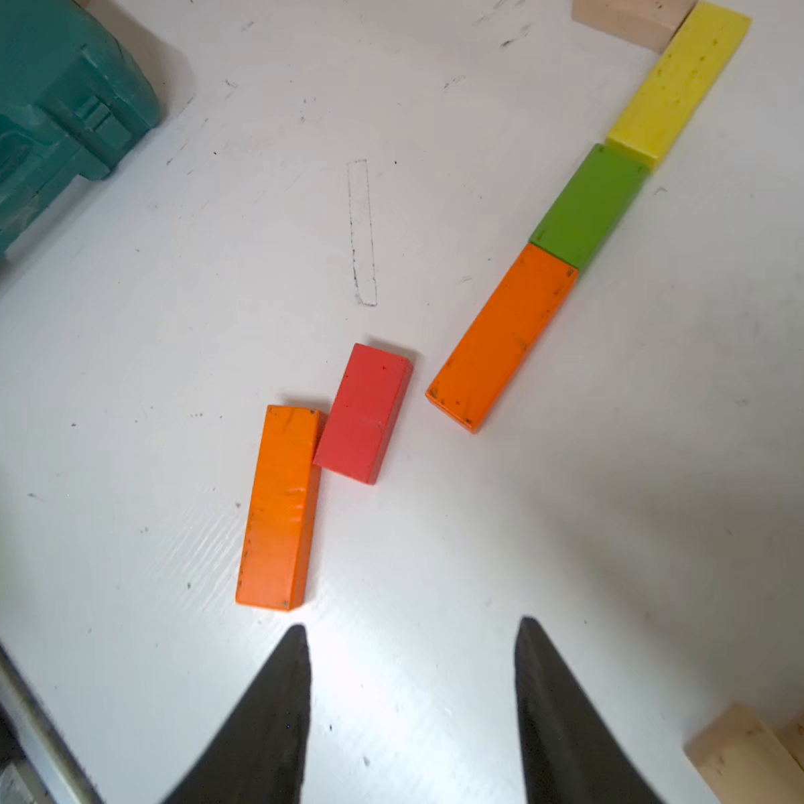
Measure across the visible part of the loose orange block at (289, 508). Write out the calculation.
Actual size ≈ 3.2 cm
Edges: (250, 503), (316, 512)
Size in the image = √((316 - 250)² + (512 - 503)²) = 67 px
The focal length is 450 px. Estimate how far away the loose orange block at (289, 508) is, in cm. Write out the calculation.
Depth = focal length × actual size / size in the image = 450 × 3.2 / 67 = 21.5 cm
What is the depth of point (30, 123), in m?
0.26
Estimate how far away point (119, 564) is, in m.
0.24
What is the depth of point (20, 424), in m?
0.27
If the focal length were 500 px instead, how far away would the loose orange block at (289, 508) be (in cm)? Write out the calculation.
Depth = focal length × actual size / size in the image = 500 × 3.2 / 67 = 23.9 cm
